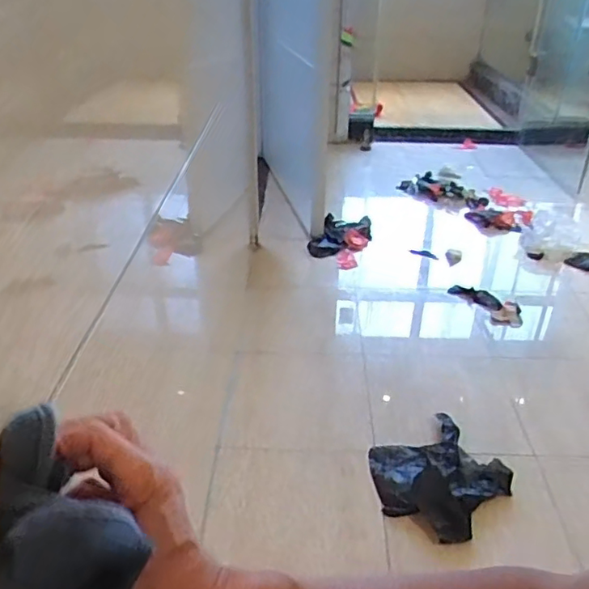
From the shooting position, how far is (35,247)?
210.5 centimetres

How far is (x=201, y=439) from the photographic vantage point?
3.615 feet

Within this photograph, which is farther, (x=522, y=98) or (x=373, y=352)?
(x=522, y=98)

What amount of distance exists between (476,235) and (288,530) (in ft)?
3.87

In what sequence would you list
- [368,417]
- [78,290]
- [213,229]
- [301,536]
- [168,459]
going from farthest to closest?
[78,290] → [213,229] → [368,417] → [168,459] → [301,536]

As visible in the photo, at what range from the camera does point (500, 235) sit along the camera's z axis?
68.75 inches

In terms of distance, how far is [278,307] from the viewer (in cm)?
151.9

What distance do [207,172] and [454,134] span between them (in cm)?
118.3

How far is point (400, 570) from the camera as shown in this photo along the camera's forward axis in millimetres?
863

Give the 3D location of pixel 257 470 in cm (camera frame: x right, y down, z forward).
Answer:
(-6.7, 31.8, 104.2)

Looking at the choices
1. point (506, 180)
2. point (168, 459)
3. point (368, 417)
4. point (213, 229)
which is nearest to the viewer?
point (168, 459)

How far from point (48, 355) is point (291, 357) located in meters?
1.30

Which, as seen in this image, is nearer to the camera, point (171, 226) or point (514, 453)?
point (514, 453)

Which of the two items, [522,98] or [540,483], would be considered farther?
[522,98]

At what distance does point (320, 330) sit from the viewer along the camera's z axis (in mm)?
1418

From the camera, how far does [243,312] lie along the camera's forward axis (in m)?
1.75

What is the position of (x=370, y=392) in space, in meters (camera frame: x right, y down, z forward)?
(0.157, 0.203, 1.193)

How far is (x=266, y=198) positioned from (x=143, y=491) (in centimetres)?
186.9

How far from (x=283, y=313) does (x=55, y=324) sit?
3.820ft

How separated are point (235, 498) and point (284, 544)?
0.14 m

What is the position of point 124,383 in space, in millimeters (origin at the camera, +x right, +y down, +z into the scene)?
(-351, 185, 1190)

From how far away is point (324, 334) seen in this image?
54.83 inches

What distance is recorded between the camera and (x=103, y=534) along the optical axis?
0.27 metres
